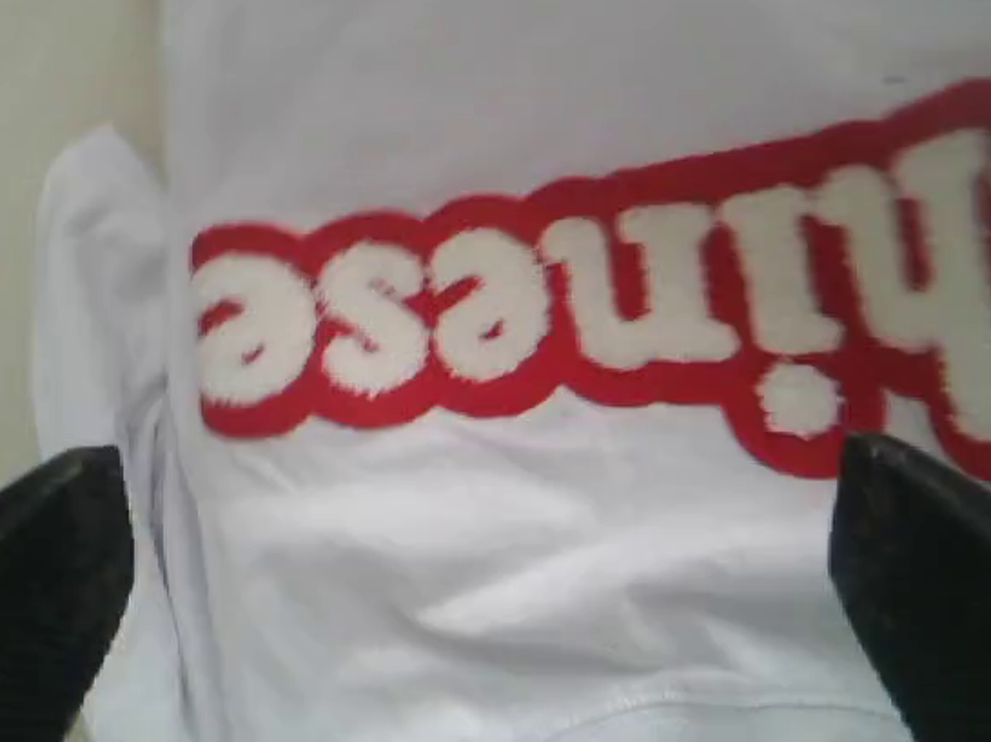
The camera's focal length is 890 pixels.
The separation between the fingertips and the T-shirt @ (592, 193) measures 15.2 cm.
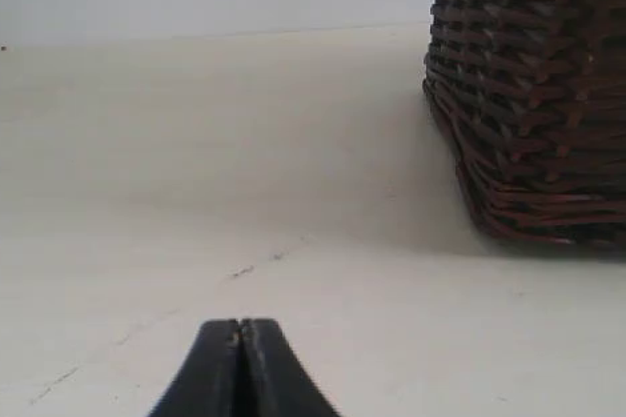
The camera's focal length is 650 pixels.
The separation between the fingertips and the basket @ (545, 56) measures 28.0 cm.
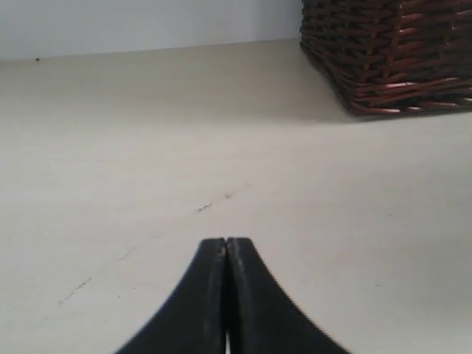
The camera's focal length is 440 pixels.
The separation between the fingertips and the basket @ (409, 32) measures 37.4 cm.
